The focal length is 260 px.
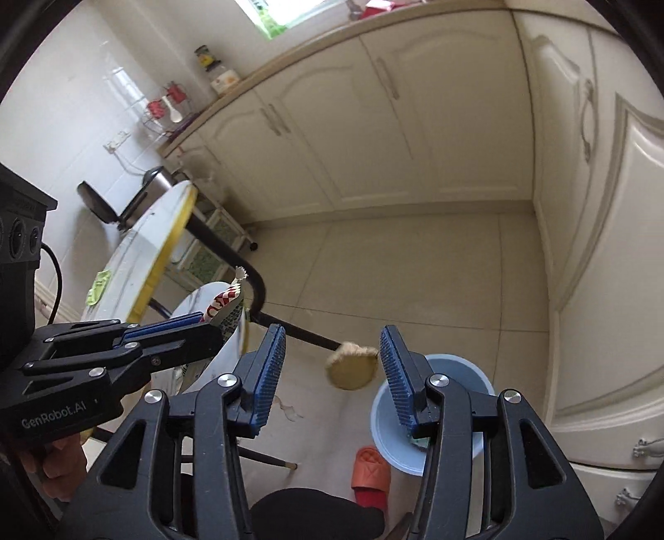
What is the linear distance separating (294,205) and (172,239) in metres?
0.996

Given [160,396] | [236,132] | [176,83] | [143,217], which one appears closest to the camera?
[160,396]

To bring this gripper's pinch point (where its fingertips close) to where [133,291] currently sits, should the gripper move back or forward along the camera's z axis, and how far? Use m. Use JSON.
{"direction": "forward", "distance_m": 0.089}

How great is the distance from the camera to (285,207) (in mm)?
1247

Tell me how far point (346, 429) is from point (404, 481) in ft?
0.817

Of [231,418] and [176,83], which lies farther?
[176,83]

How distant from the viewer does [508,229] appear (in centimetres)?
76.9

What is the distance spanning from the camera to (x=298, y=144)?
2.920ft

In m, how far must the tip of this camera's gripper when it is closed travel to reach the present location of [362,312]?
0.780

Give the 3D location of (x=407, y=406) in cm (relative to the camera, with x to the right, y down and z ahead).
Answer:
(2.6, 4.5, 7.1)

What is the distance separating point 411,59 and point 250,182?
2.974ft

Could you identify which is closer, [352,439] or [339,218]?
[352,439]

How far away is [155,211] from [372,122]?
66.8 cm

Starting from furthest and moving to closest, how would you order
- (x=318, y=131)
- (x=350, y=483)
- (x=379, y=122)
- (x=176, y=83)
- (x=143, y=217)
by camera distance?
(x=176, y=83)
(x=318, y=131)
(x=379, y=122)
(x=350, y=483)
(x=143, y=217)

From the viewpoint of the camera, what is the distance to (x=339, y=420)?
27.55 inches

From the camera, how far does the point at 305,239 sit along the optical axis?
1.261 m

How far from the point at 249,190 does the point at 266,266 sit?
40.1 cm

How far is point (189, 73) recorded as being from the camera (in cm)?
99.8

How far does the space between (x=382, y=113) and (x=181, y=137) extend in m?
0.970

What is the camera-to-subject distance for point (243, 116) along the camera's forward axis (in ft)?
2.727

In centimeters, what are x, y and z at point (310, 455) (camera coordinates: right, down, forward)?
(-5.9, 60.5, 66.0)

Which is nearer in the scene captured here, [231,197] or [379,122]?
[379,122]

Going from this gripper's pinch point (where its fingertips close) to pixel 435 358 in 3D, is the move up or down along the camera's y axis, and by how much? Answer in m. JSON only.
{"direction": "down", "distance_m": 0.143}

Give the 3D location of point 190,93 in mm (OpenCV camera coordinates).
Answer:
(-820, -1035, 1096)

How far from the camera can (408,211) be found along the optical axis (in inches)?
39.44

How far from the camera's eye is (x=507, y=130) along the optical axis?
0.537 m

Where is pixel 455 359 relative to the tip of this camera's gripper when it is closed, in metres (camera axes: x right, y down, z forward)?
(0.250, 0.147, 0.309)
